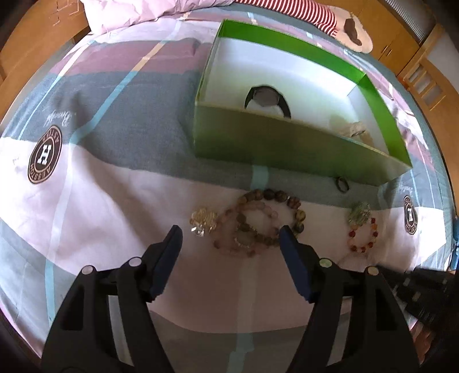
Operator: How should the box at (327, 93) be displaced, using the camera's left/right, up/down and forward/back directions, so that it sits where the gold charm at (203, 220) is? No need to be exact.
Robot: 8 inches left, 8 inches down, 5 inches back
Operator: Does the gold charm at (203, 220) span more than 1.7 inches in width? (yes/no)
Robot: no
